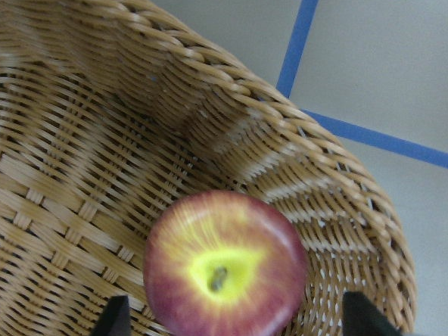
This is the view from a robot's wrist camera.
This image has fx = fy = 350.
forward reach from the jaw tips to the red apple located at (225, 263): 0.7 cm
